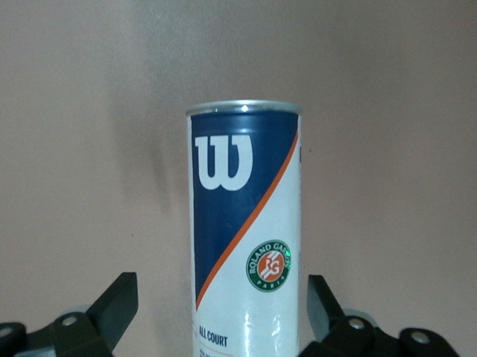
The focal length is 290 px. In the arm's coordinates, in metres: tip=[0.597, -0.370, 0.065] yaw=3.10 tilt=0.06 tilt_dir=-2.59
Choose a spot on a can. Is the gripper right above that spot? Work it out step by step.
Can: pixel (246, 222)
Where the gripper would land: (222, 290)
Offset right in the image ≈ 0.014 m
Offset up in the image ≈ 0.040 m
Image right, in the arm's axes = (cos(yaw), sin(yaw)) = (cos(3.10), sin(3.10)) = (-0.999, 0.042)
Image up, in the arm's axes = (-sin(yaw), cos(yaw)) = (-0.042, -0.999)
Move = offset right × image right + offset up × image up = 0.014 × (-0.999, 0.042) + 0.040 × (-0.042, -0.999) = (-0.016, -0.039) m
Goal = tip + move = (0.597, -0.370) + (-0.016, -0.039) = (0.581, -0.409) m
Length of the move = √((-0.016)² + (-0.039)²) = 0.042 m
Lined up (within 0.02 m)? 0.042 ≥ 0.02, so no
